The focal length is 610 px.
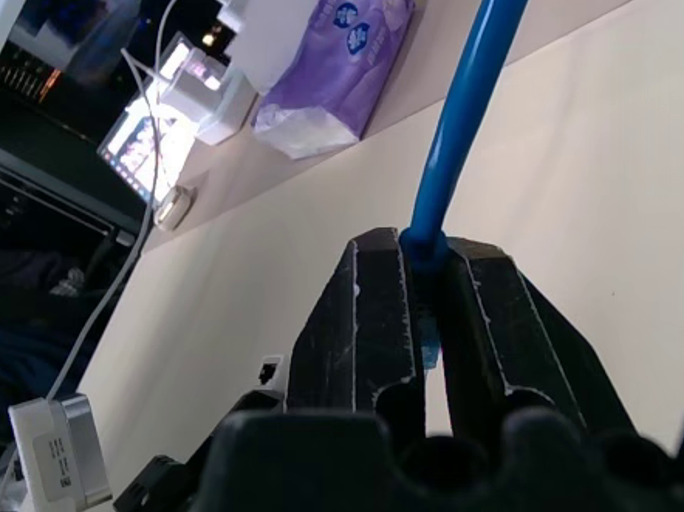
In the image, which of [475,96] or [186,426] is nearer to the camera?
[475,96]

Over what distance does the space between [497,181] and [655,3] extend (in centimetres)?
10.0

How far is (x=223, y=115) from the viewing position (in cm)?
67.7

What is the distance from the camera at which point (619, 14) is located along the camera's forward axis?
264 millimetres

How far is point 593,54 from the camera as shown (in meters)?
0.26

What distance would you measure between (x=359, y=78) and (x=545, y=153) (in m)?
0.18

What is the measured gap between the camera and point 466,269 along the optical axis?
0.278ft

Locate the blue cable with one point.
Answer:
[483,54]

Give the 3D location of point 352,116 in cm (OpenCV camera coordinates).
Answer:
(0.7, -9.3, 40.7)

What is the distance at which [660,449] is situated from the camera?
2.49 inches

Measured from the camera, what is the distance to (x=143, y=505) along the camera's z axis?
230 millimetres

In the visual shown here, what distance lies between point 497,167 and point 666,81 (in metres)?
0.08

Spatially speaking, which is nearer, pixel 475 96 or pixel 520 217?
pixel 475 96

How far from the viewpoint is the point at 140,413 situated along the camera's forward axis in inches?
20.57

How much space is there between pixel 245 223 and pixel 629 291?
367 mm

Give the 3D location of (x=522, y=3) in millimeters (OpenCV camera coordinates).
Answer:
(24, -33, 78)

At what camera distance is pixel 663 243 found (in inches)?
7.51
